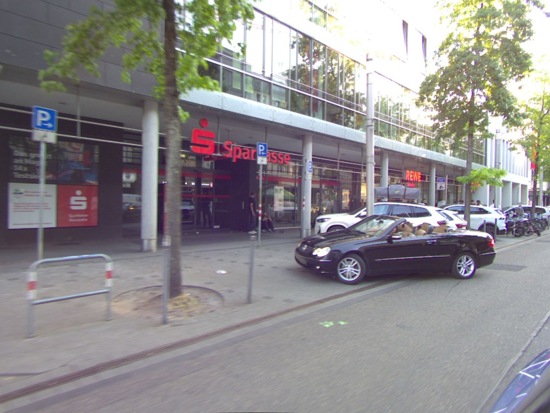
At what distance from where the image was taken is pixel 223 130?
42.1 ft

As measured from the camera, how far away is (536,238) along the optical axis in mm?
17398

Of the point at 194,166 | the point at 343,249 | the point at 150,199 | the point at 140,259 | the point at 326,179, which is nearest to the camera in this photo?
the point at 343,249

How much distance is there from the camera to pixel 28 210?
373 inches

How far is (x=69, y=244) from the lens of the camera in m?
9.76

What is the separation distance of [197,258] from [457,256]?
585 cm

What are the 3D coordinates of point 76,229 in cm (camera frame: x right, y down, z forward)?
(-621, 68, 1034)

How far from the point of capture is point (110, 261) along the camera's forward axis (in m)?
7.61

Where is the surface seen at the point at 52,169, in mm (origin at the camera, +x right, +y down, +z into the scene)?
(-6652, -1053, 9844)

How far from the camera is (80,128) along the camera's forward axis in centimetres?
1035

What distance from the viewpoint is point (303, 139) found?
1385 centimetres

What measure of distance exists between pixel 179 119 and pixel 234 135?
838 centimetres

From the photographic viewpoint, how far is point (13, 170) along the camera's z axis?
9181mm

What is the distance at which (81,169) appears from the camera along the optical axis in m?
10.4

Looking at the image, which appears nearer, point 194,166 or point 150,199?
point 150,199

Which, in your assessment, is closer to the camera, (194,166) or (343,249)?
(343,249)

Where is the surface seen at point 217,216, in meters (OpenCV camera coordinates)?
(-2.90, 0.48, 16.99)

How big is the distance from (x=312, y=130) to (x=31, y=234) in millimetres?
10016

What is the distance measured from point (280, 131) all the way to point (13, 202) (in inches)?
355

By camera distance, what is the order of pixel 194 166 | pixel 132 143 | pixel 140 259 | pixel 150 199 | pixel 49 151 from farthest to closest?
pixel 194 166 → pixel 150 199 → pixel 49 151 → pixel 132 143 → pixel 140 259

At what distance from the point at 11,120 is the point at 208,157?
615cm

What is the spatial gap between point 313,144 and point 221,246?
7.39 meters

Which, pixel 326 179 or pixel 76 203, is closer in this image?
pixel 76 203
